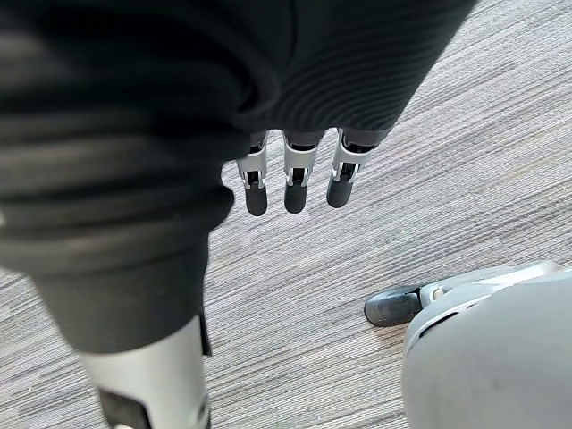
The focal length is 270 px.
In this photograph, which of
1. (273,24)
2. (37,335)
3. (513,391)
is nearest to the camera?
(273,24)

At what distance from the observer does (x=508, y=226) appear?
496mm

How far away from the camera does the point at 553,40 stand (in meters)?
0.527

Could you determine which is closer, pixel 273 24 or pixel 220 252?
pixel 273 24

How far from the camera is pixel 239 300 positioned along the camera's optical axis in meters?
0.601

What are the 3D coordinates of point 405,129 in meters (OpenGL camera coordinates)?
(0.266, 0.203, -0.572)

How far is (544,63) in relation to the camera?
525 millimetres

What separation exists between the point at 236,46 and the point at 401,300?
515 millimetres

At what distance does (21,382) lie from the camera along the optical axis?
72.0 centimetres

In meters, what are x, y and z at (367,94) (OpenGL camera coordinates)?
(0.022, 0.032, -0.067)

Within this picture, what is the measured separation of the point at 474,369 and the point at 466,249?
0.401 metres

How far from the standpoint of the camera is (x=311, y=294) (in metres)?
0.564

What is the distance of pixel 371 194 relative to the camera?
56.7cm

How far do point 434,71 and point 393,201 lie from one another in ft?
0.974

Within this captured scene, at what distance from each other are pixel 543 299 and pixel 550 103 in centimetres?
57.3

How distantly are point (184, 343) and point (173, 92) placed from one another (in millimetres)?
52

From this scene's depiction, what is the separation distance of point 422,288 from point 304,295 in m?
0.222

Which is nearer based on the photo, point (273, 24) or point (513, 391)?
point (273, 24)

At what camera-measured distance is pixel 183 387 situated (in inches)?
2.53

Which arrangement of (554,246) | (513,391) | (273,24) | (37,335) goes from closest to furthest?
(273,24) < (513,391) < (554,246) < (37,335)

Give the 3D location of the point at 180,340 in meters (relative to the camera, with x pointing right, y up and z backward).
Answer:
(-0.022, -0.026, -0.061)

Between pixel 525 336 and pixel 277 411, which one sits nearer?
pixel 525 336

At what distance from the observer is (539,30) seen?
21.14 inches
